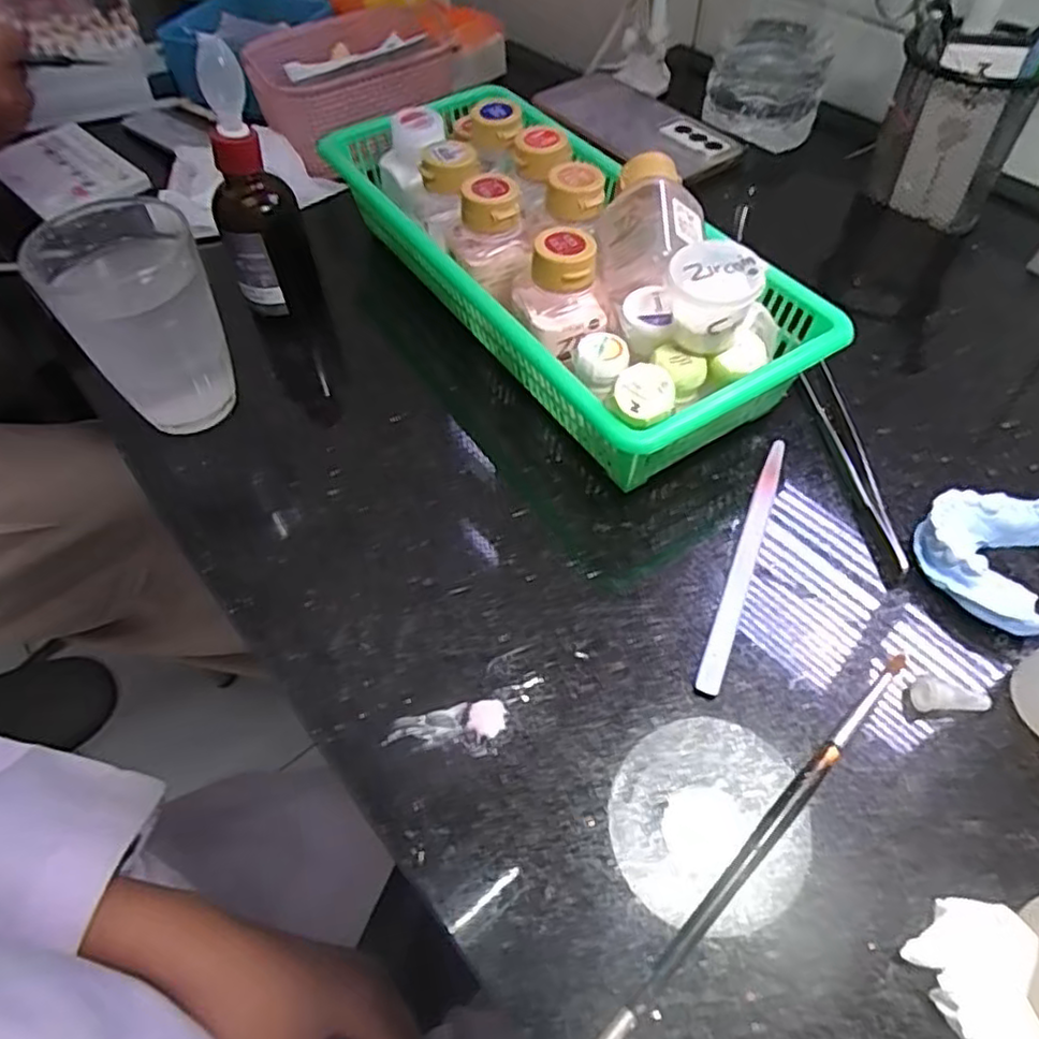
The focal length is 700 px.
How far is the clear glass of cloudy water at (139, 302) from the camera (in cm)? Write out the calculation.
Endpoints: (63, 213), (230, 414)
Physical span ≈ 12.2 cm
Span in the image = √((230 - 63)² + (414 - 213)²) = 261 px
Distance = focal length × physical span / span in the image = 700 × 12.2 / 261 = 32.7 cm
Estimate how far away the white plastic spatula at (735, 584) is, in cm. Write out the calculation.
Endpoints: (781, 439), (704, 697)
Physical span ≈ 11.7 cm
Span in the image = √((781 - 704)² + (697 - 439)²) = 269 px
Distance = focal length × physical span / span in the image = 700 × 11.7 / 269 = 30.4 cm
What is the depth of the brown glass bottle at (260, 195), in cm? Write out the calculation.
Endpoints: (202, 34), (299, 320)
Physical span ≈ 15.9 cm
Span in the image = √((299 - 202)² + (320 - 34)²) = 302 px
Distance = focal length × physical span / span in the image = 700 × 15.9 / 302 = 36.9 cm
